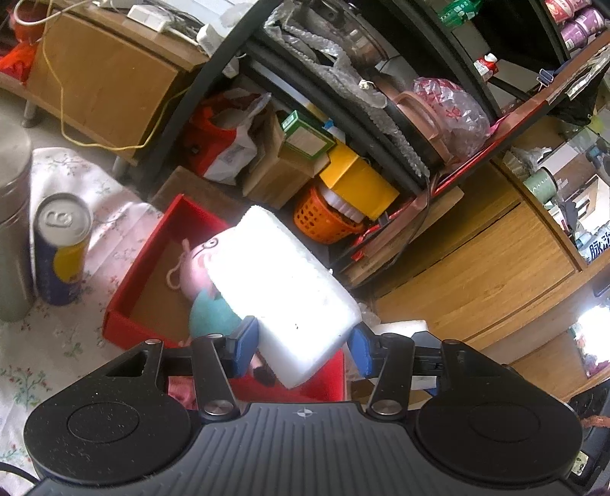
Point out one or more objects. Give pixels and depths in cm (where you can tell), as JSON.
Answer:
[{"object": "pink cloth", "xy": [179, 389], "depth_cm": 21.3}, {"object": "floral tablecloth", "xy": [76, 343], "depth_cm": 20.5}, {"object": "red box", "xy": [126, 301]}, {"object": "pink pig plush", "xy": [193, 267], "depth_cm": 30.2}, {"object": "steel flask", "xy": [12, 229]}, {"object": "thick white foam block", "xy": [282, 294], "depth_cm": 13.9}]

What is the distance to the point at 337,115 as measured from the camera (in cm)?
51.1

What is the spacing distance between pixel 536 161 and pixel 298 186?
2.868 feet

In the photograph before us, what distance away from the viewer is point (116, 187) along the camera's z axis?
326 millimetres

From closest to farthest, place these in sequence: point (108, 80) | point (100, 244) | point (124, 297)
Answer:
point (124, 297) → point (100, 244) → point (108, 80)

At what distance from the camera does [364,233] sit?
858 mm

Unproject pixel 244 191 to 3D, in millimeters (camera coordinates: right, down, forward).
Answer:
(-162, -178, 747)

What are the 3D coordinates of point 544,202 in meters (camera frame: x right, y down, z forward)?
(0.734, -0.167, 0.628)

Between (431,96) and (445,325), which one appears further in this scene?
(445,325)

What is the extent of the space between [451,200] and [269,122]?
1.664ft

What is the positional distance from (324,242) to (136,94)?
67.1 cm

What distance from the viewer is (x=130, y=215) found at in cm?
32.9

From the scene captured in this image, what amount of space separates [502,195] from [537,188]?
0.137 metres

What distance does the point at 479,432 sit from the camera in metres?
0.045

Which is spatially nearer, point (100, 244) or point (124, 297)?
point (124, 297)

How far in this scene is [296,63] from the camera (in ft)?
1.421

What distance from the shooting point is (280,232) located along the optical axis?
14.4 cm

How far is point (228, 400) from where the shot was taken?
6.3cm
